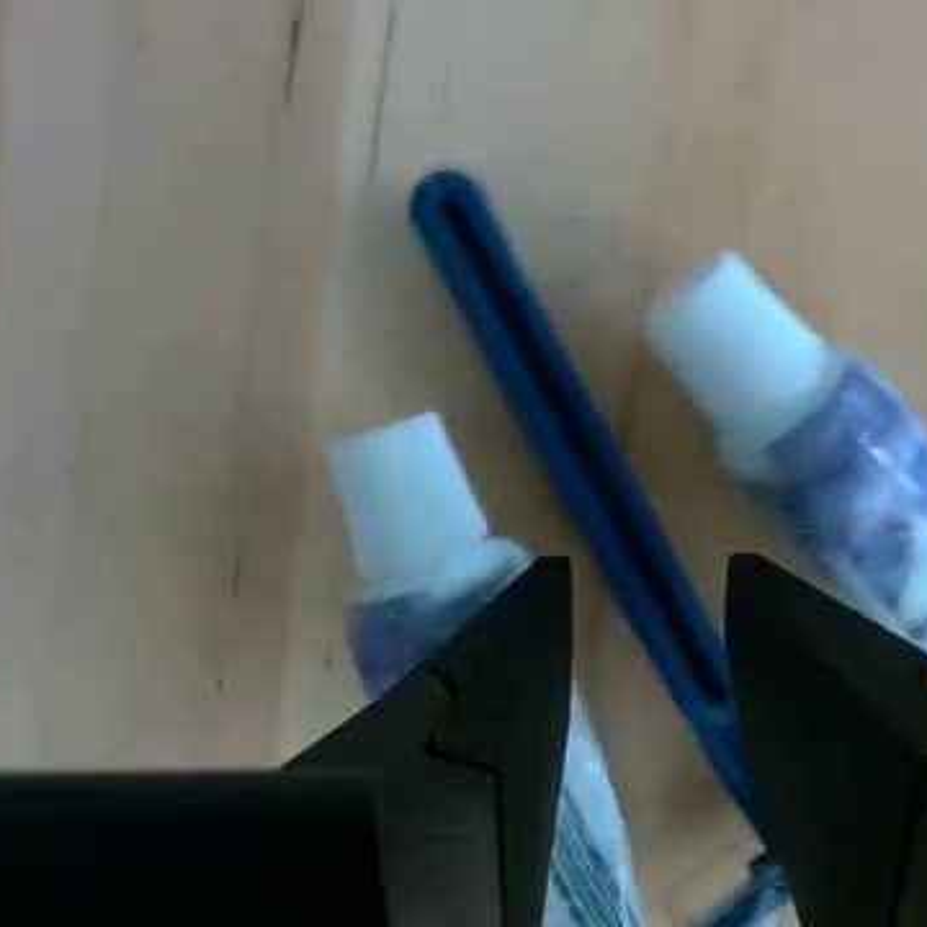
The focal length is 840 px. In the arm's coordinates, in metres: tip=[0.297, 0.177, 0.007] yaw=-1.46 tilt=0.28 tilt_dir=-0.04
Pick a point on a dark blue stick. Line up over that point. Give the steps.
Dark blue stick: at (567, 451)
Spot straight below the gripper: (658, 589)
Offset right in the picture ≈ -0.013 m
Offset up in the picture ≈ 0.020 m
Picture right, in the arm's axes = (cos(yaw), sin(yaw)) = (cos(-1.46), sin(-1.46)) = (0.111, -0.994)
Picture up, in the arm's axes = (-sin(yaw), cos(yaw)) = (0.994, 0.111)
Move = offset right × picture right + offset up × picture up = -0.013 × (0.111, -0.994) + 0.020 × (0.994, 0.111) = (0.018, 0.015) m
New position = tip + move = (0.297, 0.177) + (0.018, 0.015) = (0.315, 0.192) m
Distance to move = √(0.018² + 0.015²) = 0.023 m
Already lined up (within 0.02 m)? 0.023 ≥ 0.02, so no
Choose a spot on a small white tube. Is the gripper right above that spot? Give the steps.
Small white tube: at (441, 572)
Spot straight below the gripper: (658, 589)
Offset right in the picture ≈ -0.030 m
Offset up in the picture ≈ 0.004 m
Picture right, in the arm's axes = (cos(yaw), sin(yaw)) = (cos(-1.46), sin(-1.46)) = (0.111, -0.994)
Picture up, in the arm's axes = (-sin(yaw), cos(yaw)) = (0.994, 0.111)
Move = offset right × picture right + offset up × picture up = -0.030 × (0.111, -0.994) + 0.004 × (0.994, 0.111) = (0.001, 0.030) m
New position = tip + move = (0.297, 0.177) + (0.001, 0.030) = (0.298, 0.207) m
Distance to move = √(0.001² + 0.030²) = 0.030 m
Lined up (within 0.02 m)? 0.030 ≥ 0.02, so no
